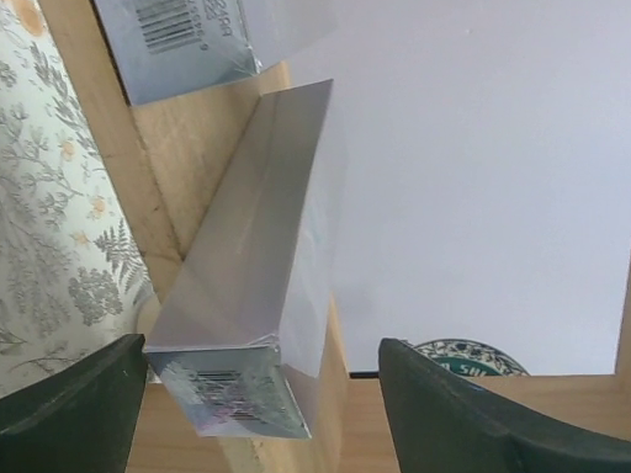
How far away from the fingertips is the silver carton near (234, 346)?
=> 1.2 inches
